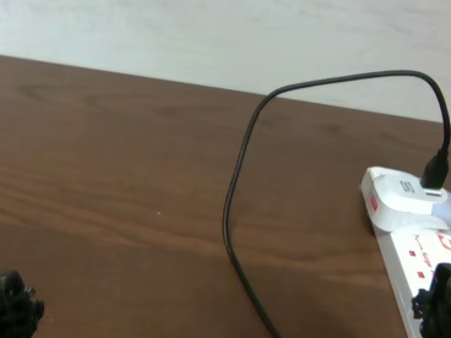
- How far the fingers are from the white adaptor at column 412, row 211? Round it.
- The Euclidean distance from the gripper fingertips to the white adaptor at column 412, row 211 is 11 in.
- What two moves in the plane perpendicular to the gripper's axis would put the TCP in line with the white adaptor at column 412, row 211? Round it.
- In gripper coordinates, pointing the fingers straight at the white adaptor at column 412, row 211 calls for a shift of 6 in to the right and 4 in down.
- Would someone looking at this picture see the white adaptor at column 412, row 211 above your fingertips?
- Yes.
